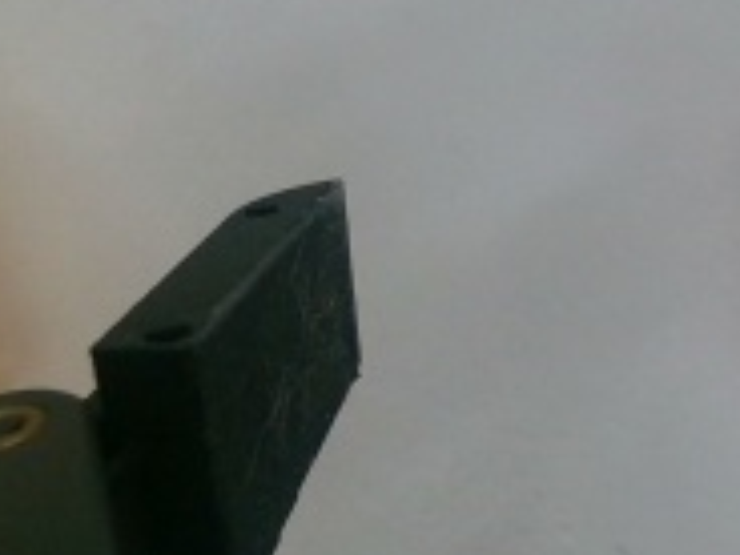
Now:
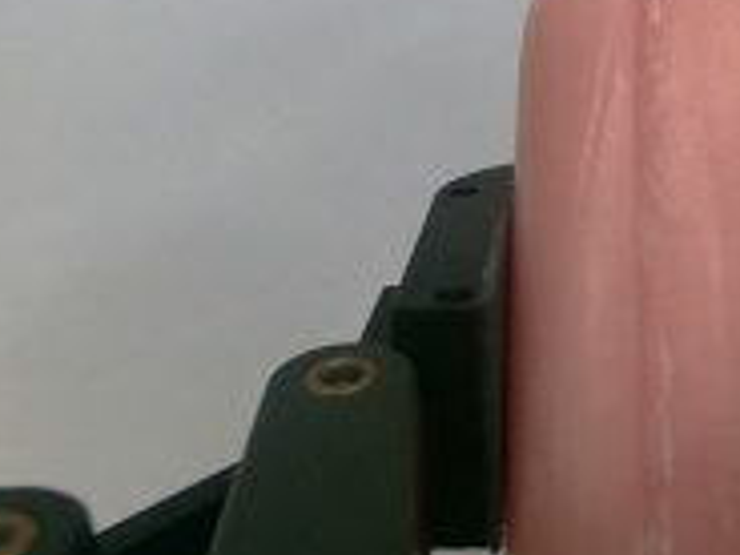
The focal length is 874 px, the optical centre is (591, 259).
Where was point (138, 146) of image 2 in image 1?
[296, 37]
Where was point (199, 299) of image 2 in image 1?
[352, 159]
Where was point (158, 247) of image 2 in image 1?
[316, 117]
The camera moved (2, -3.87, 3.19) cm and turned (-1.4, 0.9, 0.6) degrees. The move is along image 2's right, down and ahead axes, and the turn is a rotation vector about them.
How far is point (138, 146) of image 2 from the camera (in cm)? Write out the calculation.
Match in image 1: (296, 37)
Lens distortion: small
Corrected for the turn = (296, 37) rotated by (1.4, -0.9, -0.6) degrees = (276, 16)
Parallax in x = 276 - 138 = 138 px
Pixels from centre = 276 - 591 = -315 px
Depth = (focal length * move right - pixels from centre * move ahead) / parallax = (874 * 2 - (-315) * 3.19) / 138 = (1748 - (-1004.85)) / 138 = 2752.85 / 138 = 19.9 cm
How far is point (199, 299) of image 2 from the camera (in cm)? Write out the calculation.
Match in image 1: (352, 159)
Lens distortion: small
Corrected for the turn = (352, 159) rotated by (1.4, -0.9, -0.6) degrees = (335, 139)
Parallax in y = 139 - 299 = -160 px
Pixels from centre = 139 - 259 = -120 px
Depth = (focal length * move down - pixels from centre * move ahead) / parallax = (874 * (-3.87) - (-120) * 3.19) / (-160) = (-3382.38 - (-382.8)) / (-160) = -2999.58 / (-160) = 18.7 cm
